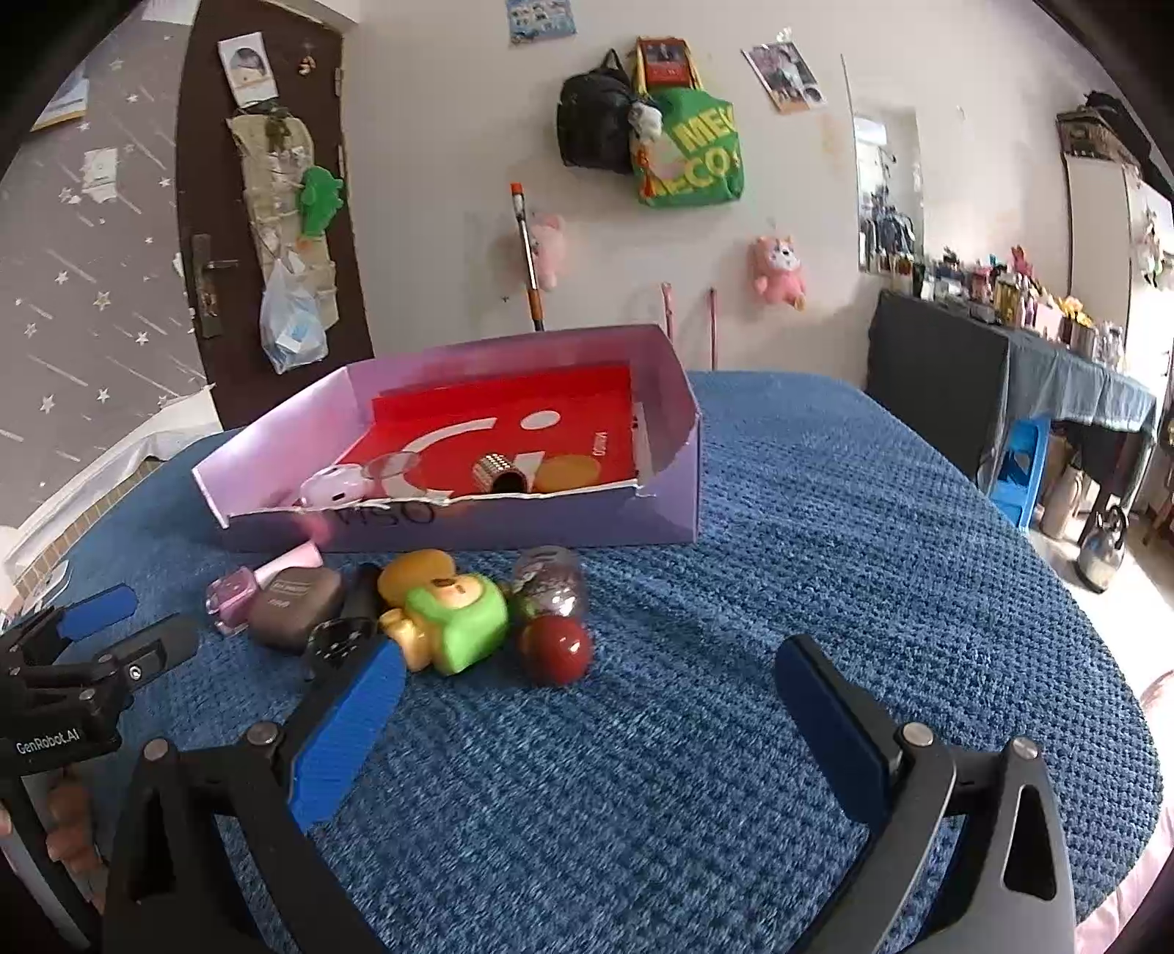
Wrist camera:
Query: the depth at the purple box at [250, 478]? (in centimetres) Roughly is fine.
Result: Close to 27 centimetres.
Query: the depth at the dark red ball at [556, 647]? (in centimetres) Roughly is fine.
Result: Close to 15 centimetres.
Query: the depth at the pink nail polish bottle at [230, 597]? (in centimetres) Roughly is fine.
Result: Close to 18 centimetres.
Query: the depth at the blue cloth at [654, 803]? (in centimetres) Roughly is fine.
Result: Close to 11 centimetres.
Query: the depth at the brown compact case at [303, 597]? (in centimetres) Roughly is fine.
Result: Close to 18 centimetres.
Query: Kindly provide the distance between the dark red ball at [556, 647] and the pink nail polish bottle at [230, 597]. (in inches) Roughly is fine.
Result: Just about 7 inches.
